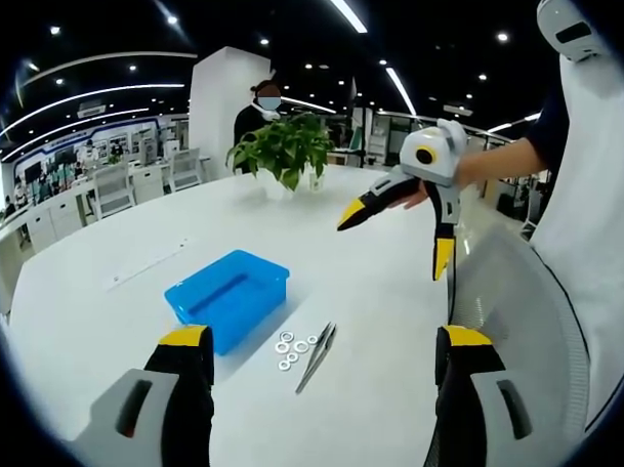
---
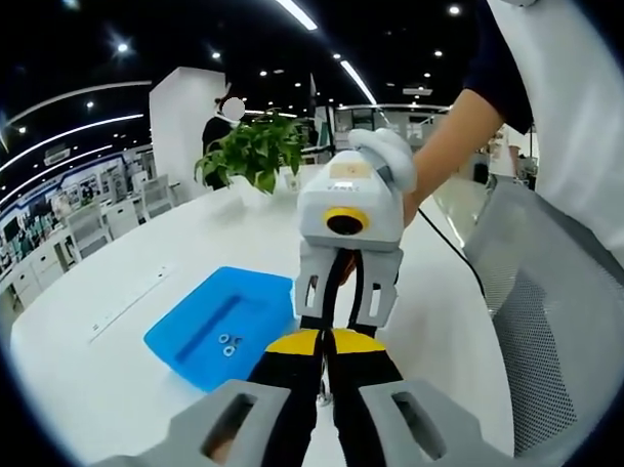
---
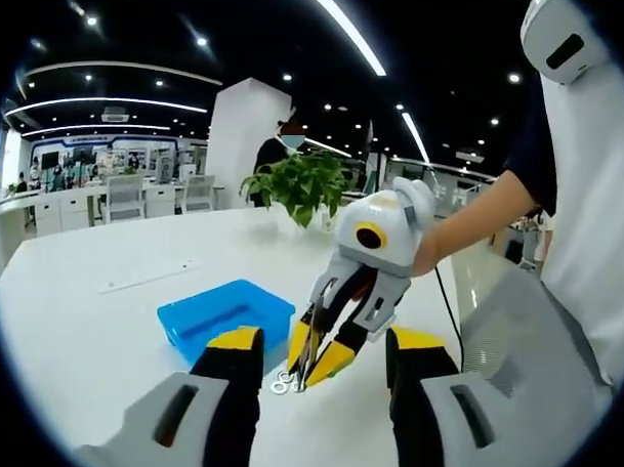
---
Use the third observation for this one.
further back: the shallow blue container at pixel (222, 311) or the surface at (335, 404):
The shallow blue container at pixel (222, 311).
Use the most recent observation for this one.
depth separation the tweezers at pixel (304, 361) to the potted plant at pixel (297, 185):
0.566 meters.
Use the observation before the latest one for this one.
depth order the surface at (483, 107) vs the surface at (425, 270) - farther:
The surface at (425, 270).
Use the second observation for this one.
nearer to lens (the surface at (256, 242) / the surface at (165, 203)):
The surface at (256, 242).
